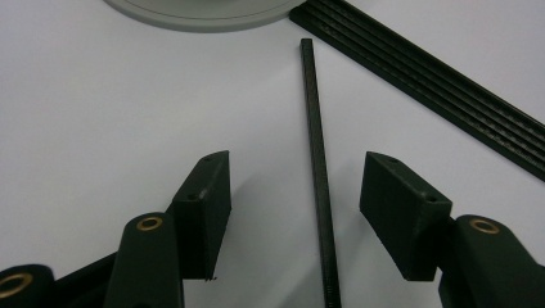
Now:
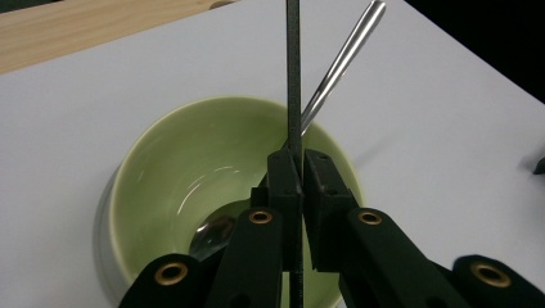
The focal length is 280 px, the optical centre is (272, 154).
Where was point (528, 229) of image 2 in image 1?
out of view
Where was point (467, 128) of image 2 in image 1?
out of view
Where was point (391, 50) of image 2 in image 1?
out of view
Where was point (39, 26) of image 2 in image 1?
out of view
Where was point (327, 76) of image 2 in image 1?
out of view
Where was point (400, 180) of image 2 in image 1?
out of view
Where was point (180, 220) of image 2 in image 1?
out of view
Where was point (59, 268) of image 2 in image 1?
out of view
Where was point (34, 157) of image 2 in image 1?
out of view
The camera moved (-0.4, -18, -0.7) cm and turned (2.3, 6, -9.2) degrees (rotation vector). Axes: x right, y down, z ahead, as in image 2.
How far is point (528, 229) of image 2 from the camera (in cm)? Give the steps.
In image 1: out of view, so can't triangulate
Depth by eye: about 25.4 cm
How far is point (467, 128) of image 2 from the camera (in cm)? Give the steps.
In image 1: out of view, so can't triangulate
Depth by eye: about 29.9 cm
